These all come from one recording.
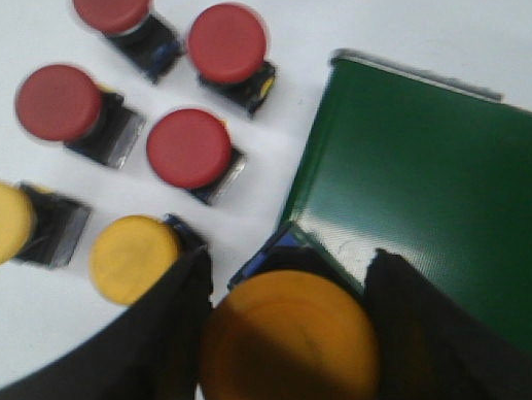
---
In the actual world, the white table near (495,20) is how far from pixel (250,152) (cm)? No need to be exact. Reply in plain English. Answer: Around 17 centimetres, point to point.
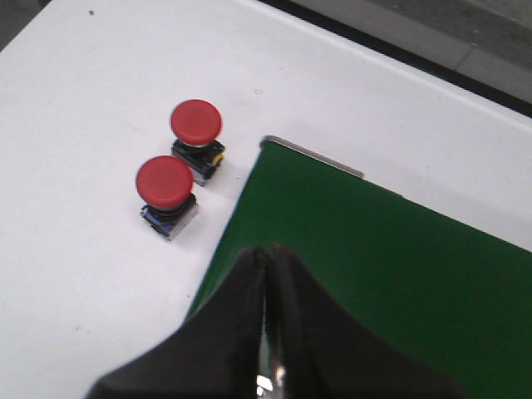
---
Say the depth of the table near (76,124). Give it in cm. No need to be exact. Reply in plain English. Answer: That's 37 centimetres.
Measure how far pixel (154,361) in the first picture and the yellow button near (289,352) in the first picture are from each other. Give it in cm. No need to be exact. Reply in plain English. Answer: Close to 3 centimetres.
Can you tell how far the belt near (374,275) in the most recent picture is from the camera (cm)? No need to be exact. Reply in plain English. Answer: Roughly 28 centimetres.
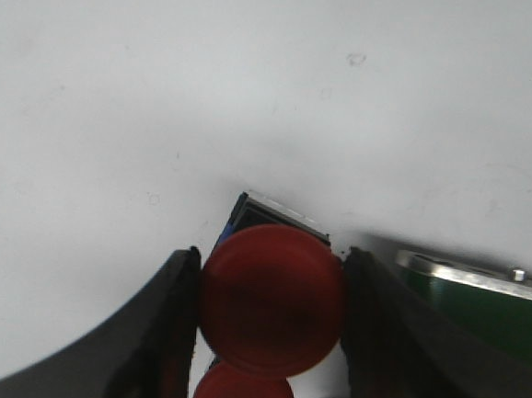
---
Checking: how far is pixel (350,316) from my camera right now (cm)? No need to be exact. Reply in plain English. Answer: Around 12 centimetres.
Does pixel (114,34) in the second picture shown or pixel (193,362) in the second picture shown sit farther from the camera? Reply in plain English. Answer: pixel (114,34) in the second picture shown
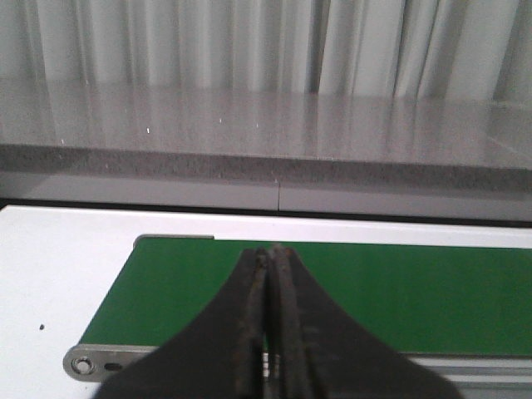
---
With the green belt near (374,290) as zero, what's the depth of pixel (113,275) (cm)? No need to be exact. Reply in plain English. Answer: by 12 centimetres
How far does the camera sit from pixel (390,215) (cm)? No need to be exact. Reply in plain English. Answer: Around 63 centimetres.
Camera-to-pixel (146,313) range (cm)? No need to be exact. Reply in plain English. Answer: Looks like 31 centimetres.
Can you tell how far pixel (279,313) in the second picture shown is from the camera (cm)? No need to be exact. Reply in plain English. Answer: It's 9 centimetres away.
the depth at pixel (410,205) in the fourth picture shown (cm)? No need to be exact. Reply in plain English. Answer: Its depth is about 62 centimetres.
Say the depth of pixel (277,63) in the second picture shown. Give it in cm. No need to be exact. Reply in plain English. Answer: Close to 43 centimetres.
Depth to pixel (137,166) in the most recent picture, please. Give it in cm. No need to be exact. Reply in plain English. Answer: It's 60 centimetres away.
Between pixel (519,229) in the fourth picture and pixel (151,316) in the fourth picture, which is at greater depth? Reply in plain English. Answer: Pixel (519,229) in the fourth picture is the more distant one.
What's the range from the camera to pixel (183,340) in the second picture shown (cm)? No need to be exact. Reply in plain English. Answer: The depth is 7 centimetres.
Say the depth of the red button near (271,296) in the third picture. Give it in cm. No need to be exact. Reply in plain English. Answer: The depth is 12 centimetres.
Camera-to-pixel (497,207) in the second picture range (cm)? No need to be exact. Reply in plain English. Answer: 39 centimetres.
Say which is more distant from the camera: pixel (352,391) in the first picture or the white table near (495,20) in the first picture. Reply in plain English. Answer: The white table near (495,20) in the first picture, by depth.
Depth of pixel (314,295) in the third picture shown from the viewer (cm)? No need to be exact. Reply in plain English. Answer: It's roughly 12 centimetres from the lens.
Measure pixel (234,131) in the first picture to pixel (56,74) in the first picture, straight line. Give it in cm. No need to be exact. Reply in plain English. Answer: Just about 11 centimetres.
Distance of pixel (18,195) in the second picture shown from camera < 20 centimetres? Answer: No
